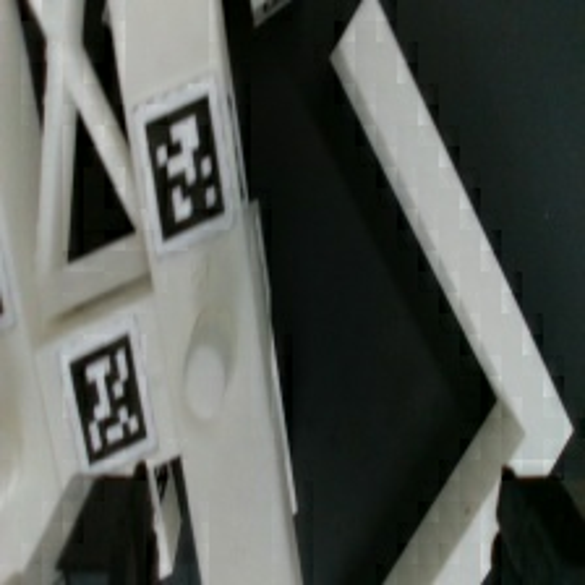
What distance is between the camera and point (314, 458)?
0.246 meters

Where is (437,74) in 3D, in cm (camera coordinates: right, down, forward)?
(7.7, -6.6, 22.8)

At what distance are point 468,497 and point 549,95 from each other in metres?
0.135

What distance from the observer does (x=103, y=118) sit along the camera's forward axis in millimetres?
141

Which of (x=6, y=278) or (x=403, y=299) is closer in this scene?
(x=6, y=278)

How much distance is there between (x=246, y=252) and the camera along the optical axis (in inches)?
5.28

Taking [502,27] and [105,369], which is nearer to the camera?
[105,369]

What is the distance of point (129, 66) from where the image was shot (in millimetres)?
127

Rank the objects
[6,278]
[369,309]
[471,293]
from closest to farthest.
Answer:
1. [6,278]
2. [471,293]
3. [369,309]

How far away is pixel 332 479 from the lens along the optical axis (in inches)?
9.78

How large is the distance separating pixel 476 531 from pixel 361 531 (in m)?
0.065

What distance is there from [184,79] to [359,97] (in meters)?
0.104

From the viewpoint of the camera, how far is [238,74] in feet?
0.724

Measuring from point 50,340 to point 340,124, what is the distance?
5.95 inches

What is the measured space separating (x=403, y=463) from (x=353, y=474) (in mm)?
30

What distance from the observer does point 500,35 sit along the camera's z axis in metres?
0.228

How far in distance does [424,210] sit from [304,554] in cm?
13.6

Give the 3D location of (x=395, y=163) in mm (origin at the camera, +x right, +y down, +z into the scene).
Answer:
(50, -35, 207)

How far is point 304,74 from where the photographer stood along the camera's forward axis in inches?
8.77

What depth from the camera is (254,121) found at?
0.224 m

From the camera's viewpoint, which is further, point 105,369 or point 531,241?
point 531,241

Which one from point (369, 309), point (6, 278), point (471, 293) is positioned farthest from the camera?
point (369, 309)

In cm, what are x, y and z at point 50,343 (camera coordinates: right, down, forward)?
(-8.2, 1.0, 13.9)
